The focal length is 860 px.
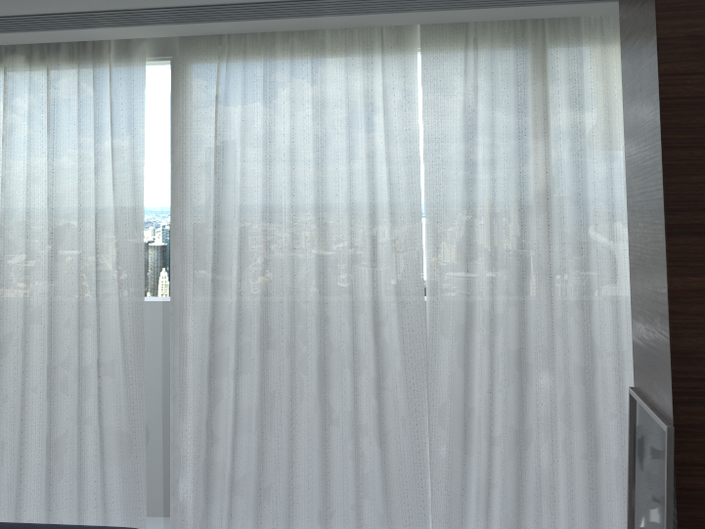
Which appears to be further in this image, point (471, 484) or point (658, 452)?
point (471, 484)

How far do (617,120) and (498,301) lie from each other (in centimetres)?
93

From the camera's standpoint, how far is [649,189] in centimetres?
217

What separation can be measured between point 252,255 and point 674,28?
234 centimetres

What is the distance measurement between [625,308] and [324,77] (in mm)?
1632

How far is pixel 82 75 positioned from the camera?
4.02m

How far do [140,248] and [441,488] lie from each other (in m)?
1.71

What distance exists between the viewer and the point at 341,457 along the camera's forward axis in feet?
12.8

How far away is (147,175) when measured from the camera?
4.11 m

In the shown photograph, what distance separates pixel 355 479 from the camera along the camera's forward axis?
3857mm

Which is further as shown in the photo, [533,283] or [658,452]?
[533,283]

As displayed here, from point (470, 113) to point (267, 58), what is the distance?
95cm

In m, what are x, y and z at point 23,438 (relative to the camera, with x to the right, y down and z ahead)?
(-1.52, 0.80, 4.12)

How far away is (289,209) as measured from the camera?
3855 millimetres

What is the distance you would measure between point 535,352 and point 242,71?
70.3 inches

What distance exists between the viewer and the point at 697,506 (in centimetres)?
204

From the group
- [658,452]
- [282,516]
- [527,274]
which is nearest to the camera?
[658,452]

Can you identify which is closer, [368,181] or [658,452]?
[658,452]

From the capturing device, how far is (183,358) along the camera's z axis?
3949 millimetres

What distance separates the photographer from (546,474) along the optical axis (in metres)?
3.76

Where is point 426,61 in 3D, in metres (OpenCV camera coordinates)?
(0.33, -0.90, 3.75)

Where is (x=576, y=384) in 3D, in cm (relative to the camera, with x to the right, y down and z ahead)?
(94, 50, 373)

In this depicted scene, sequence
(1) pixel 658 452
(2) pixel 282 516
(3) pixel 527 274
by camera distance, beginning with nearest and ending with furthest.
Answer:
(1) pixel 658 452 < (3) pixel 527 274 < (2) pixel 282 516
